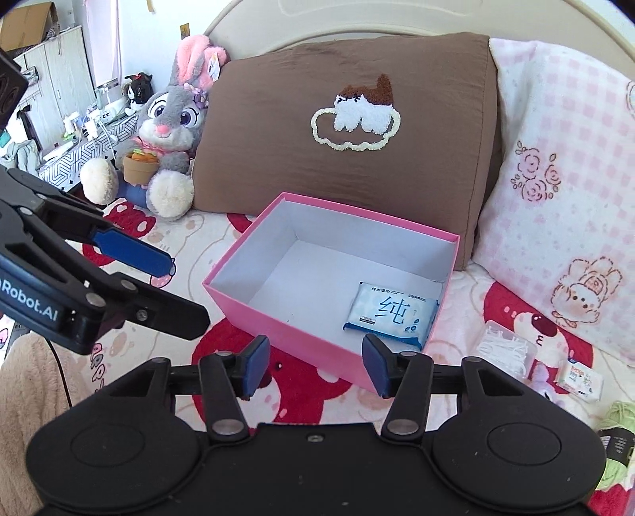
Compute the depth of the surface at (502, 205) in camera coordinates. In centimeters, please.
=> 35.1
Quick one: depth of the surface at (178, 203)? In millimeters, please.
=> 628
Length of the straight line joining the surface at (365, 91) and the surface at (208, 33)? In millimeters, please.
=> 581
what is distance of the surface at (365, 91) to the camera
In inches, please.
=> 14.5
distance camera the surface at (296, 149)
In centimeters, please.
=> 47.1
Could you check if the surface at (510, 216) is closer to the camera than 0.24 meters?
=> No
